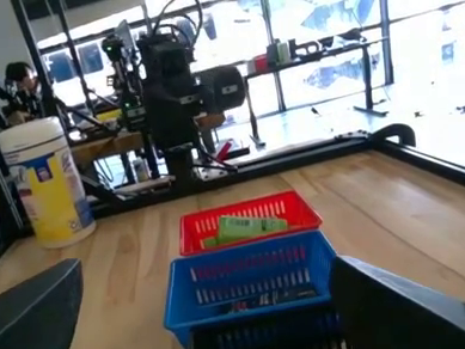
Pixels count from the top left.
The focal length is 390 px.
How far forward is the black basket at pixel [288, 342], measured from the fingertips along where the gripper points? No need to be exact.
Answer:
6in
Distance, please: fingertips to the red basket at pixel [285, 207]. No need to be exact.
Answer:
16in
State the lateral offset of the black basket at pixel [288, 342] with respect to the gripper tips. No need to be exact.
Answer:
right by 3in
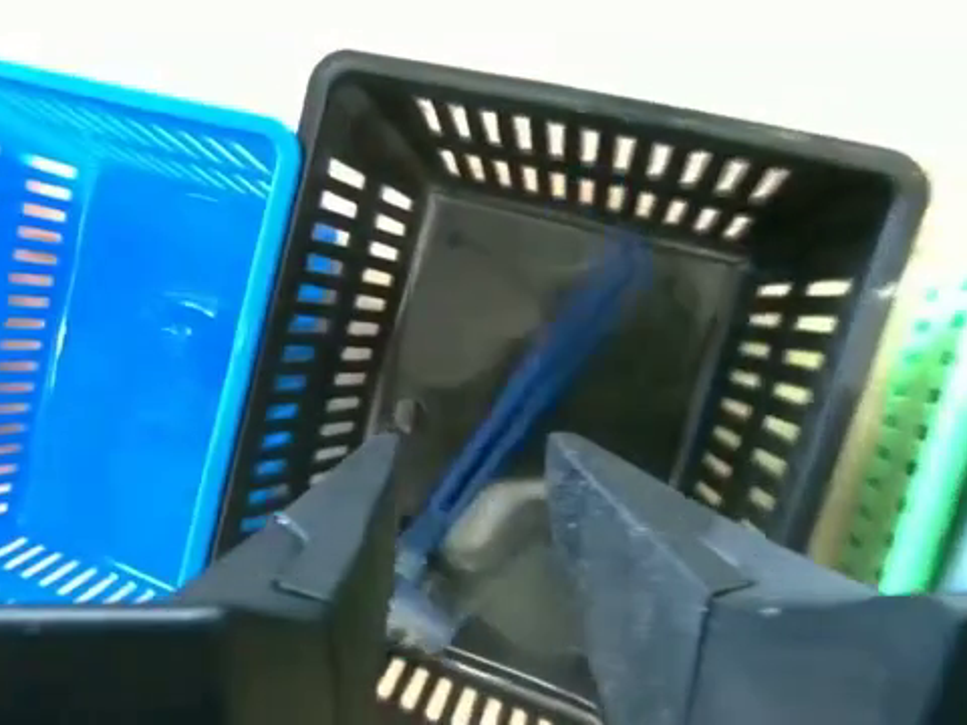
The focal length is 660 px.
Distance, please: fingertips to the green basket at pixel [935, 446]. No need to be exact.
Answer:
3in
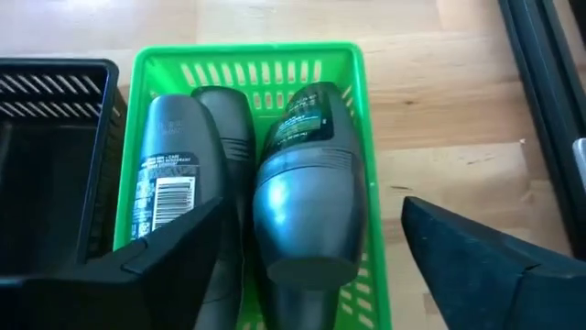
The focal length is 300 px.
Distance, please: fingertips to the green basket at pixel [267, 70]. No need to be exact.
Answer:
4in
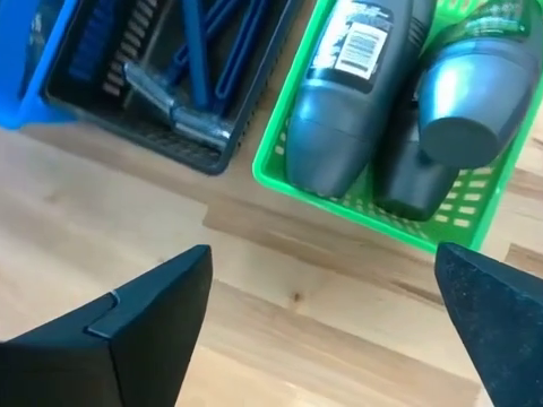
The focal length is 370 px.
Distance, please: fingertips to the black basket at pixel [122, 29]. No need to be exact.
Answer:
8in
